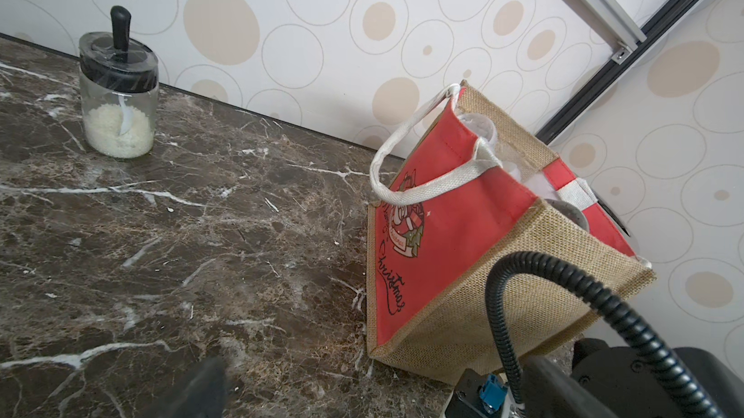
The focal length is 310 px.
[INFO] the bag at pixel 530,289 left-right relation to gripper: right
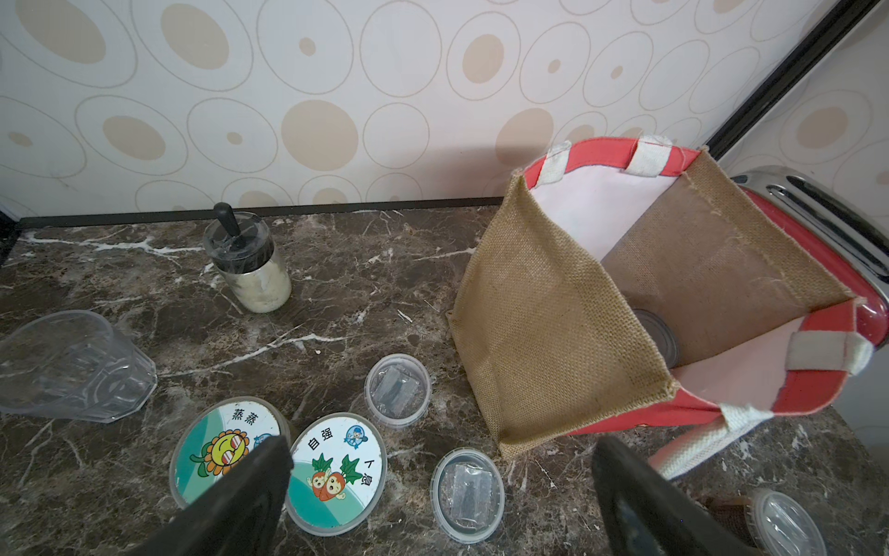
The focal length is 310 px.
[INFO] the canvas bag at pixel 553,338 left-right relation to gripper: right
